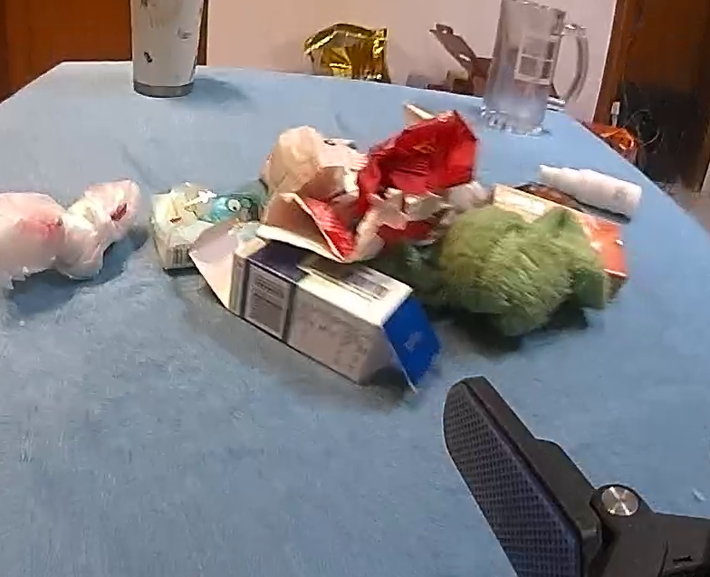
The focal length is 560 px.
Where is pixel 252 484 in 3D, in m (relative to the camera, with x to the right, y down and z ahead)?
(-0.034, 0.071, 0.190)

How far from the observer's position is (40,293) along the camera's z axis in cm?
24.5

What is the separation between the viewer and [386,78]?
2040 millimetres

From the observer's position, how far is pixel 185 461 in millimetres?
190

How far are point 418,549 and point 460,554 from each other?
0.052ft

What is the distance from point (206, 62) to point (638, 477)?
7.198ft

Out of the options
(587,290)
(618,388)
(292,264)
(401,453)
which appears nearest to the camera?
(401,453)

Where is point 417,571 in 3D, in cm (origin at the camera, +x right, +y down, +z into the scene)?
(2.6, 9.6, 17.3)

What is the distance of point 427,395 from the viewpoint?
24.7cm

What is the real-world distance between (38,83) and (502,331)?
535mm

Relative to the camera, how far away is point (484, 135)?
1.915 feet

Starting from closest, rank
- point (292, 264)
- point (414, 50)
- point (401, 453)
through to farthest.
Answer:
point (401, 453)
point (292, 264)
point (414, 50)

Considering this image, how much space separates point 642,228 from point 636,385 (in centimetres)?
22.9

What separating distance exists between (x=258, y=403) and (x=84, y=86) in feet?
1.55

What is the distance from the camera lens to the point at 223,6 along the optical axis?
1.93 meters

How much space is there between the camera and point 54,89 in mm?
500

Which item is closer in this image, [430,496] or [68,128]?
[430,496]

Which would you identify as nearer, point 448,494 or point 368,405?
point 448,494

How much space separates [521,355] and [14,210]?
10.15 inches

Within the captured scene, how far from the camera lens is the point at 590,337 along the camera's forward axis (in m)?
0.30

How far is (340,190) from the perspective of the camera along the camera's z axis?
29.5cm

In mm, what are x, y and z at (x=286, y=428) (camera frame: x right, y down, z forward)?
(-25, 56, 215)
